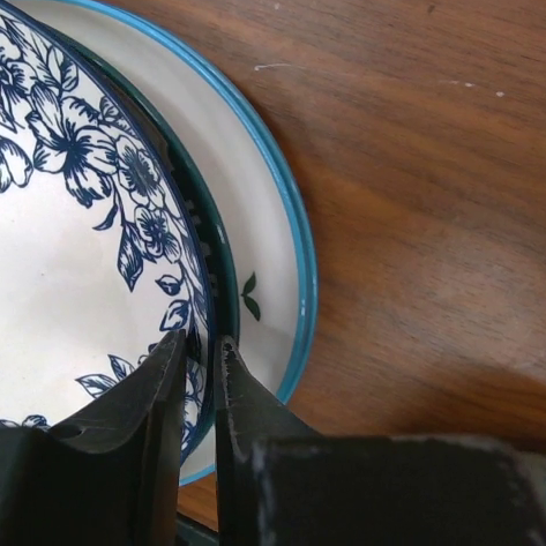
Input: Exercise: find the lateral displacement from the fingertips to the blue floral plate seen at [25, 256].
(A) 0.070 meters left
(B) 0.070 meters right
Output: (A)
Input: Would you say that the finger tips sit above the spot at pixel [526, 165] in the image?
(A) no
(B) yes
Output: (A)
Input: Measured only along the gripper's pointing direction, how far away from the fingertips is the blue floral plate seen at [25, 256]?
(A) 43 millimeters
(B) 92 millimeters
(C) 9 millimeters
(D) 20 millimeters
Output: (A)
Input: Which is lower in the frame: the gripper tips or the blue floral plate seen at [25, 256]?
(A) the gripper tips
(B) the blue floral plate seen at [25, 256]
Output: (A)
